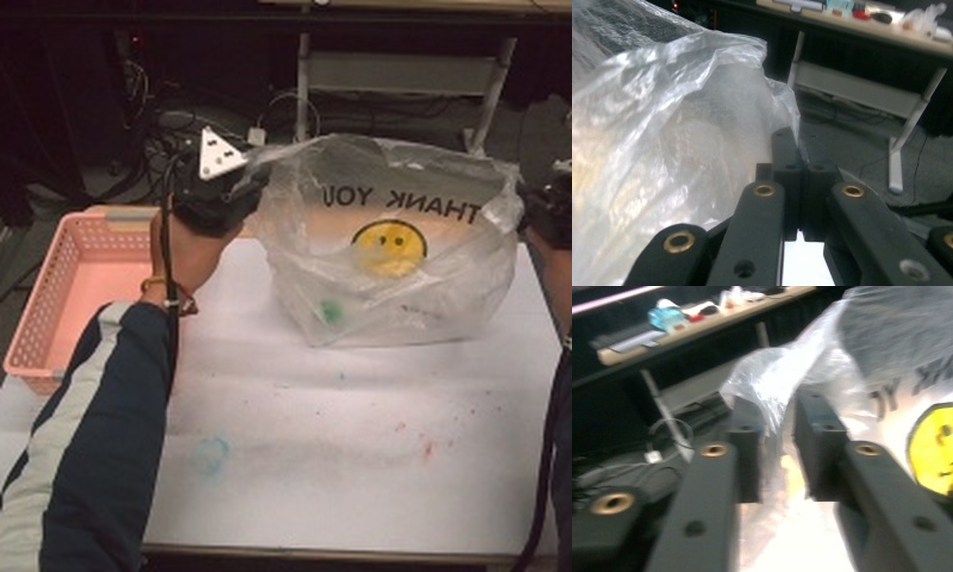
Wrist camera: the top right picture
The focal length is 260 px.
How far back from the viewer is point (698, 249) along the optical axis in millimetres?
55

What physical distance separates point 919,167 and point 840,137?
47.9cm

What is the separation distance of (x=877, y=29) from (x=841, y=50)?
0.506m

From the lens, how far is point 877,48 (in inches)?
32.64

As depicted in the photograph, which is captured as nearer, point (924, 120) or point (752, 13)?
point (752, 13)

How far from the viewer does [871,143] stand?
1609mm

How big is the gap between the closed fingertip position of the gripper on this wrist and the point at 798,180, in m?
0.031

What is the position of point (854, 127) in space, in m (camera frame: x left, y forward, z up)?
(-0.627, 1.726, 0.108)

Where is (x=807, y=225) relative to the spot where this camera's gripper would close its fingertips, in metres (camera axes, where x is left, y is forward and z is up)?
(-0.001, -0.030, -0.020)

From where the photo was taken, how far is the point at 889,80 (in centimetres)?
140.5

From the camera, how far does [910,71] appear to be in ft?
4.396

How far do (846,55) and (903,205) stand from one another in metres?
0.841

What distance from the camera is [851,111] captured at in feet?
6.091

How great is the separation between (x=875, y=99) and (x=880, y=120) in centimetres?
38.6

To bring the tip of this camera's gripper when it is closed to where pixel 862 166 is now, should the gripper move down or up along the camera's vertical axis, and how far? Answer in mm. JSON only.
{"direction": "down", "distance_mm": 125}

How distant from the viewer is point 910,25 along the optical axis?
0.970 metres

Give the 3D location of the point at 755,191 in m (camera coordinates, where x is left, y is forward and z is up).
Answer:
(0.002, 0.072, -0.013)

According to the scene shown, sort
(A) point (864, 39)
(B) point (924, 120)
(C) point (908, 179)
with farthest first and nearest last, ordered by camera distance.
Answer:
(B) point (924, 120)
(C) point (908, 179)
(A) point (864, 39)

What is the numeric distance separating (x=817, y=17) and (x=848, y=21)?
0.374 ft

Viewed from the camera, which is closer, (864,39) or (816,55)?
(864,39)

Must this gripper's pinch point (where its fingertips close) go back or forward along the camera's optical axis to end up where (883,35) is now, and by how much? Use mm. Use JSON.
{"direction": "forward", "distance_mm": 741}

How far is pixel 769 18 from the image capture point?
88.9cm

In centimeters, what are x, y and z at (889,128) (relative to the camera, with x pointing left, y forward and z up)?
(-87.8, 174.8, 10.2)

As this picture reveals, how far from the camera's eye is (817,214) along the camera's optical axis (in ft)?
0.264

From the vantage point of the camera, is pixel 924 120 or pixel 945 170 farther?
pixel 924 120

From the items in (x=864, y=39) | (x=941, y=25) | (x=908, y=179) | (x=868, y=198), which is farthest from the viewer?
(x=908, y=179)

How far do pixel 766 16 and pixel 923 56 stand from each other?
1.761 feet
